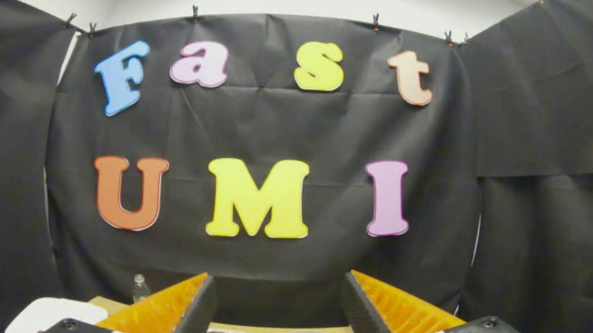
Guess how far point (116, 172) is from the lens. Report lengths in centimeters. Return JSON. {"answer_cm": 82.5}
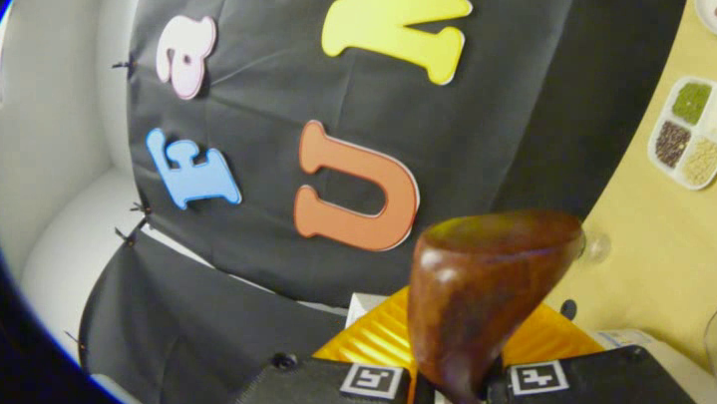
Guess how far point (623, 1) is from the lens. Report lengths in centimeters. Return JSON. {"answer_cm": 31.5}
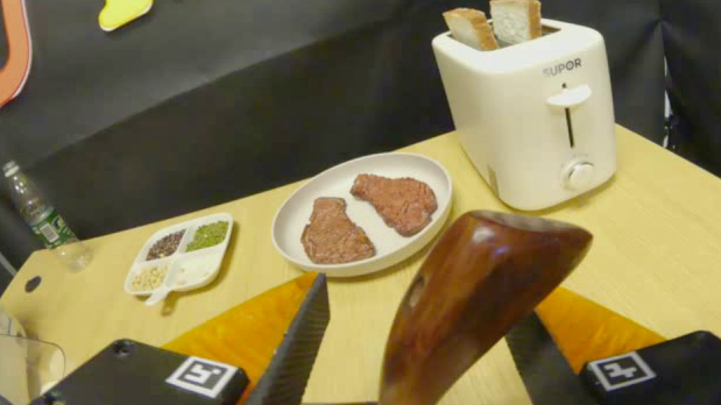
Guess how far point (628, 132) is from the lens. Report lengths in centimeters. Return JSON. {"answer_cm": 33.9}
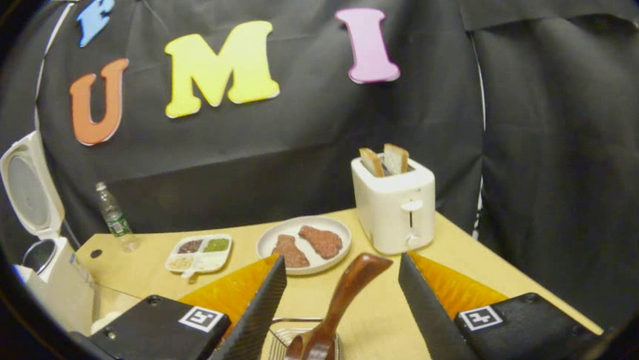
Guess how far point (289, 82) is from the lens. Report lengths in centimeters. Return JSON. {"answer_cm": 63.2}
